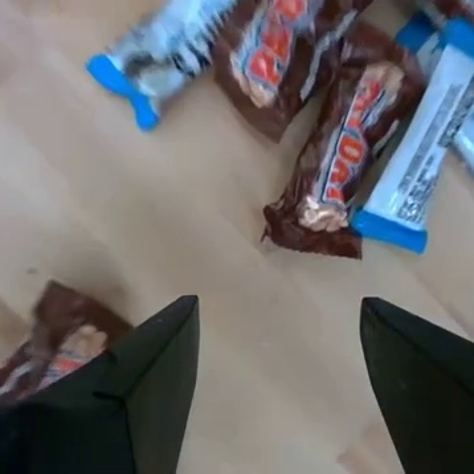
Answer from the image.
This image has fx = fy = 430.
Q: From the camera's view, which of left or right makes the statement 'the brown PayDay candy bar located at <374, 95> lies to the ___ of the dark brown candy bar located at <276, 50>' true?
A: right
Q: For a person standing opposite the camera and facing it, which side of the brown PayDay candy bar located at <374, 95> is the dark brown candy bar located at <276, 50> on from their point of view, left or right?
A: right
